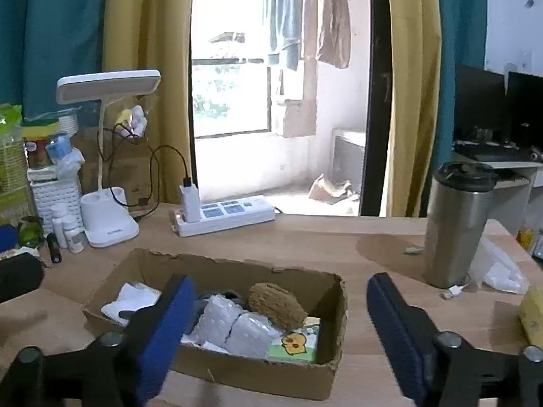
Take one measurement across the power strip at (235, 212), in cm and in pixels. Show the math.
Real span ≈ 19.0 cm
Endpoints: (173, 224), (273, 206)
Apparent span = √((273 - 173)² + (224 - 206)²) = 102 px
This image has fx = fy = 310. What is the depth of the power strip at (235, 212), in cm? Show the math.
Depth = focal length × real span / apparent span = 310 × 19.0 / 102 = 57.7 cm
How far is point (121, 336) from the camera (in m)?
0.08
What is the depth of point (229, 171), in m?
2.51
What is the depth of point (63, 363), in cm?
6.2
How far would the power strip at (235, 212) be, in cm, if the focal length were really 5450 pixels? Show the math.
Depth = focal length × real span / apparent span = 5450 × 19.0 / 102 = 1015.2 cm
